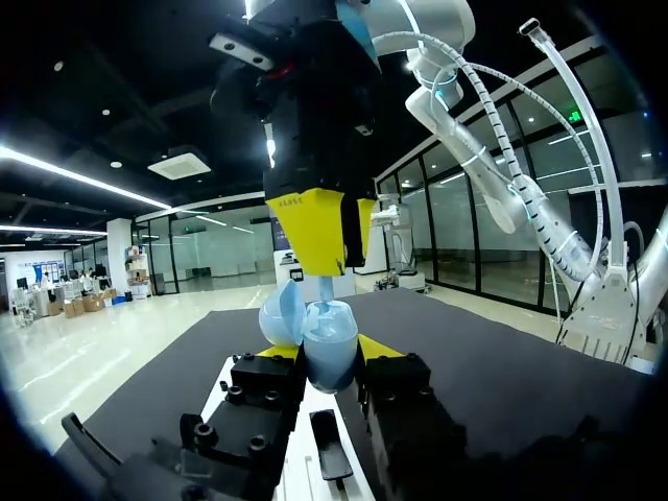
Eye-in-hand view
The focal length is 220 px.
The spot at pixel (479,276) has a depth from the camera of 2393 millimeters.
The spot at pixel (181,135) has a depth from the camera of 2329 millimeters.
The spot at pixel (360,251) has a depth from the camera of 109 millimeters.
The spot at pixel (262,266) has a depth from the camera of 4700 millimeters.
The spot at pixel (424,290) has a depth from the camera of 2864 millimeters.
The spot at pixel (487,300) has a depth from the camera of 2084 millimeters.
